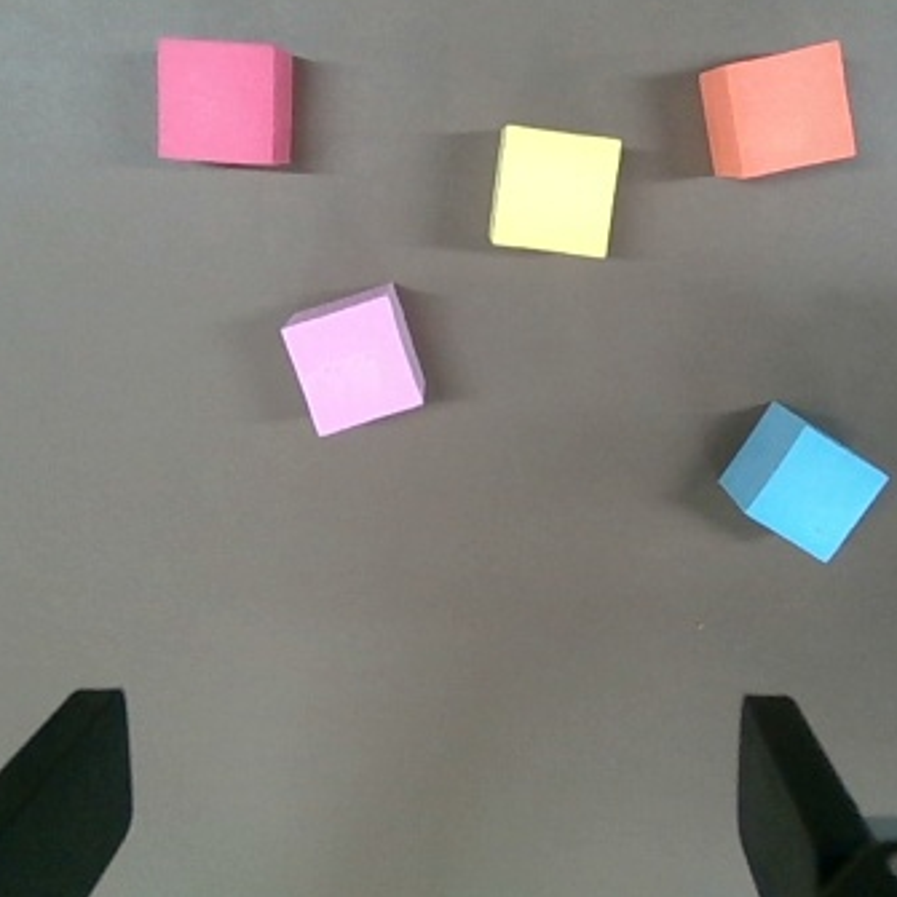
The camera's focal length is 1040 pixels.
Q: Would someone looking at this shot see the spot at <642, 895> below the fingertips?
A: Yes.
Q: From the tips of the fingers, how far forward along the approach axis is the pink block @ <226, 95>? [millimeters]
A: The pink block @ <226, 95> is 377 mm ahead.
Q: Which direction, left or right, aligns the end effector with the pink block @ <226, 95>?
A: I'd say left.
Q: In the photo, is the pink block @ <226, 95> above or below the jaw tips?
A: The pink block @ <226, 95> appears above the jaw tips in the photo.
